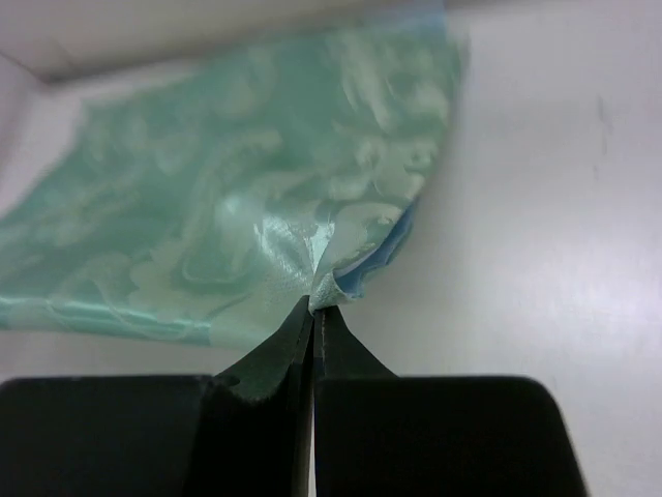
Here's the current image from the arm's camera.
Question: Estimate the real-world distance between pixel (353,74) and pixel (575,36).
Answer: 16.8 cm

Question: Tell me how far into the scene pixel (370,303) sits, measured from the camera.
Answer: 30.1 cm

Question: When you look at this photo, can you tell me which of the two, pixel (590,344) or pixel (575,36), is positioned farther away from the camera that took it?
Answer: Pixel (575,36)

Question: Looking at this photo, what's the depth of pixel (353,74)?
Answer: 35.1 cm

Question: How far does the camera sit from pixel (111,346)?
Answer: 38.3 cm

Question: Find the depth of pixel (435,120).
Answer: 30.7 cm

